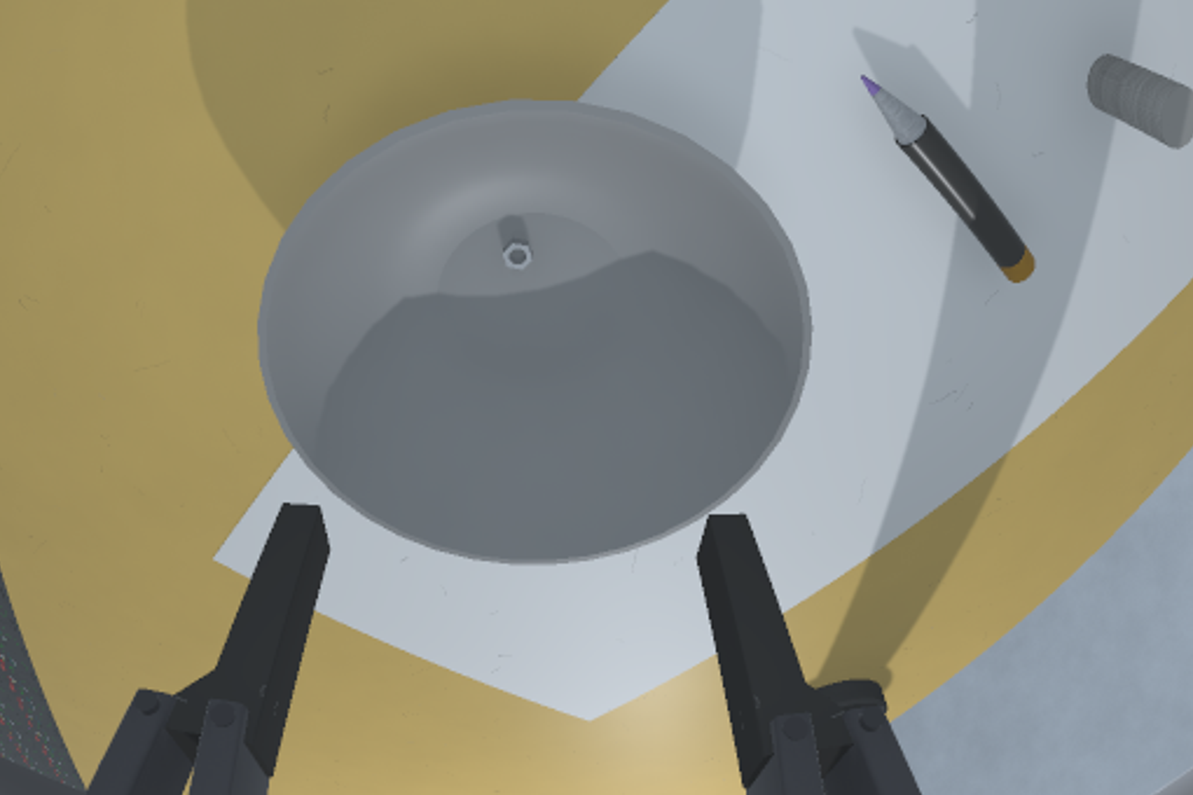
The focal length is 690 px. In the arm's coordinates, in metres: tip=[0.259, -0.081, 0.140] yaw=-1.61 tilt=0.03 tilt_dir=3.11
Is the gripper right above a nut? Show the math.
Nut: pixel (518, 260)
Spot straight below the gripper: (519, 268)
Error right in the picture: about 0.000 m
Error up in the picture: about 0.004 m
Picture right, in the arm's axes = (cos(yaw), sin(yaw)) = (cos(-1.61), sin(-1.61)) = (-0.039, -0.999)
Picture up, in the arm's axes = (-sin(yaw), cos(yaw)) = (0.999, -0.039)
Move = error right * picture right + error up * picture up = 0.000 * (-0.039, -0.999) + 0.004 * (0.999, -0.039) = (0.004, 0.000) m
Goal = tip + move = (0.259, -0.081) + (0.004, 0.000) = (0.263, -0.081) m
Distance to move = sqrt(0.004^2 + 0.000^2) = 0.004 m
Lined up (within 0.02 m)? 0.004 < 0.02, so yes
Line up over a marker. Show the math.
Marker: pixel (955, 183)
Spot straight below the gripper: (519, 268)
Error right in the picture: about 0.160 m
Error up in the picture: about 0.051 m
Picture right, in the arm's axes = (cos(yaw), sin(yaw)) = (cos(-1.61), sin(-1.61)) = (-0.039, -0.999)
Picture up, in the arm's axes = (-sin(yaw), cos(yaw)) = (0.999, -0.039)
Move = error right * picture right + error up * picture up = 0.160 * (-0.039, -0.999) + 0.051 * (0.999, -0.039) = (0.045, -0.162) m
Goal = tip + move = (0.259, -0.081) + (0.045, -0.162) = (0.304, -0.243) m
Distance to move = sqrt(0.045^2 + (-0.162)^2) = 0.168 m
Already lined up (within 0.02 m)? 0.168 >= 0.02, so no
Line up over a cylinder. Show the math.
Cylinder: pixel (1145, 99)
Spot straight below the gripper: (519, 268)
Error right in the picture: about 0.229 m
Error up in the picture: about 0.105 m
Picture right, in the arm's axes = (cos(yaw), sin(yaw)) = (cos(-1.61), sin(-1.61)) = (-0.039, -0.999)
Picture up, in the arm's axes = (-sin(yaw), cos(yaw)) = (0.999, -0.039)
Move = error right * picture right + error up * picture up = 0.229 * (-0.039, -0.999) + 0.105 * (0.999, -0.039) = (0.096, -0.233) m
Goal = tip + move = (0.259, -0.081) + (0.096, -0.233) = (0.355, -0.314) m
Distance to move = sqrt(0.096^2 + (-0.233)^2) = 0.252 m
Already lined up (within 0.02 m)? 0.252 >= 0.02, so no
